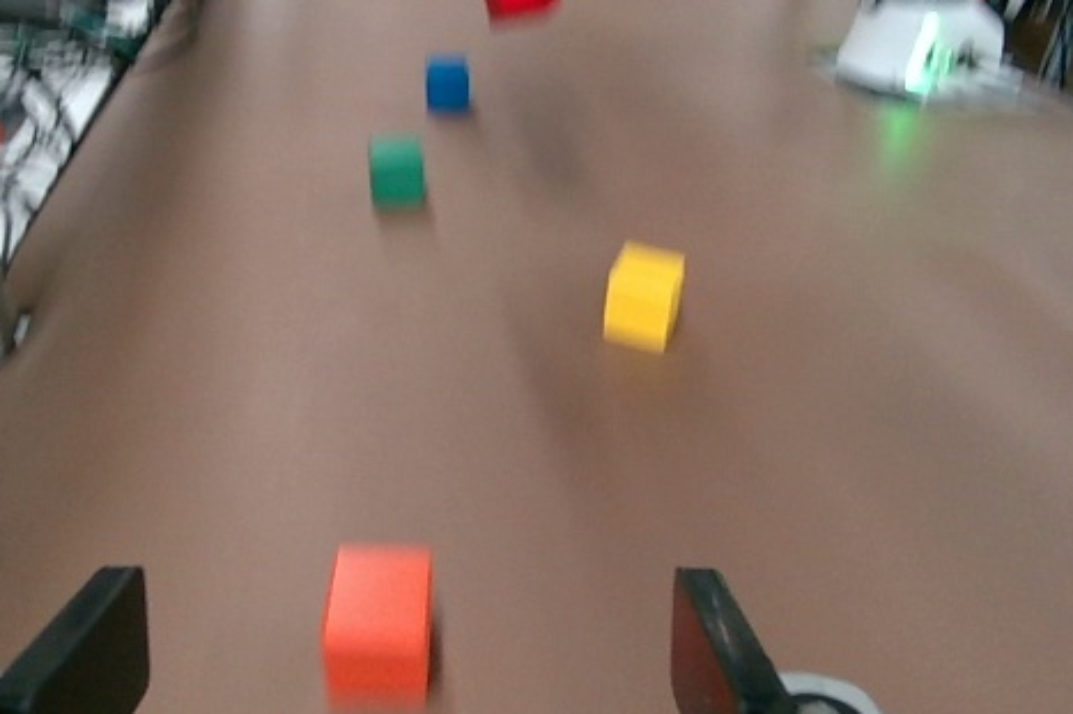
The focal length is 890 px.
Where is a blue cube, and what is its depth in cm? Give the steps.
Location: (449, 83)
Edge pixels: (449, 56), (449, 115)
Size in pixels = 115 − 56 = 59 px
Actual size ≈ 6.9 cm
Depth = focal length × actual size / size in pixels = 890 × 6.9 / 59 = 104.1 cm
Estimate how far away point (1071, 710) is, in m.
0.44
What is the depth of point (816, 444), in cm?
59.4
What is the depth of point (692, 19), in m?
1.38
